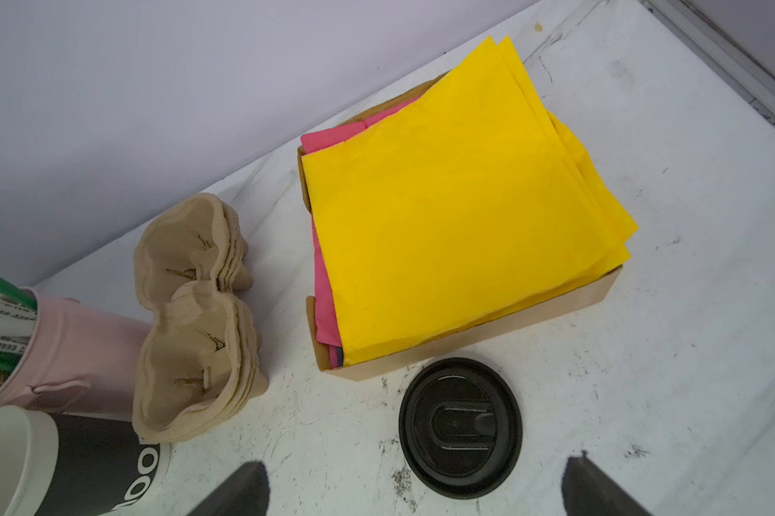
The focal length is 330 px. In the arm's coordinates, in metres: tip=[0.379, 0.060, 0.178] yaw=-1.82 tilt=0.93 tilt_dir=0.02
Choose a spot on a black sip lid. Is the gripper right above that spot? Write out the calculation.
Black sip lid: at (460, 428)
Where the gripper would land: (482, 457)
Offset right in the image ≈ -0.014 m
Offset up in the image ≈ 0.017 m
Image right, in the arm's axes = (cos(yaw), sin(yaw)) = (cos(-1.82), sin(-1.82)) = (-0.247, -0.969)
Image up, in the arm's axes = (-sin(yaw), cos(yaw)) = (0.969, -0.247)
Move = offset right × image right + offset up × image up = -0.014 × (-0.247, -0.969) + 0.017 × (0.969, -0.247) = (0.020, 0.009) m
Goal = tip + move = (0.379, 0.060) + (0.020, 0.009) = (0.399, 0.069) m
Length of the move = √(0.020² + 0.009²) = 0.022 m
Lined up (within 0.02 m)? 0.022 ≥ 0.02, so no
